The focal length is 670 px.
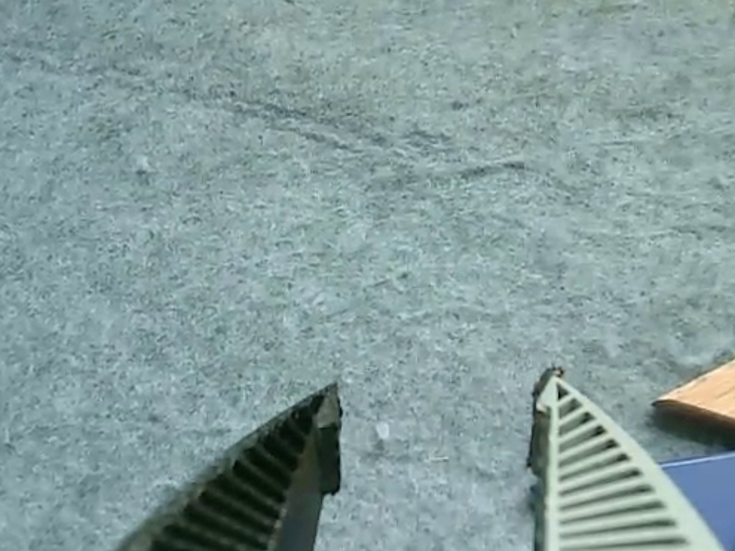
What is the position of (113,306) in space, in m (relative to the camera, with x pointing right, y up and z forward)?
(-0.080, -0.010, 0.214)

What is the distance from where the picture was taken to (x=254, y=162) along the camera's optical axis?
23.1cm

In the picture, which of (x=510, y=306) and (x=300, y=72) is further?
(x=300, y=72)

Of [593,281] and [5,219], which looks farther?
[5,219]

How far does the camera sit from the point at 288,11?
0.26 metres

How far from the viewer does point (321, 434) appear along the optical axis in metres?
0.12

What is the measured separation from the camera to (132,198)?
23.1 cm

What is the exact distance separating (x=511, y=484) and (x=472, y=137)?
112mm

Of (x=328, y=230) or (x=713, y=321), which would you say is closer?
(x=713, y=321)

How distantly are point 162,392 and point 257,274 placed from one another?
0.05 m

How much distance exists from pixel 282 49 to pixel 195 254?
0.09 m

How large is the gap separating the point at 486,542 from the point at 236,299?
0.10m

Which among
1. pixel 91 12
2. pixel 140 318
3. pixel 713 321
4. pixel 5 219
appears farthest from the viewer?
pixel 91 12

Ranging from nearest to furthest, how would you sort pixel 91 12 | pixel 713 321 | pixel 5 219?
pixel 713 321 < pixel 5 219 < pixel 91 12

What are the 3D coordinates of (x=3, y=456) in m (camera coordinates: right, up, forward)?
(-0.106, -0.053, 0.196)

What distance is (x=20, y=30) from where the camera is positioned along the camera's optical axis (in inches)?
10.65

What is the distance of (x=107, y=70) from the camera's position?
25.6cm

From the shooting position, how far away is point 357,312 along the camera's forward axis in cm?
20.4

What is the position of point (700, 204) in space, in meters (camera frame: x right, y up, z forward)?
(0.102, 0.022, 0.207)

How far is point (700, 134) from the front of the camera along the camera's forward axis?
216mm

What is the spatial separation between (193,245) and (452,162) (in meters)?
0.09

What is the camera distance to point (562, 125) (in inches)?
8.78

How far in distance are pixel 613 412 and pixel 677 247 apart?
0.06 meters
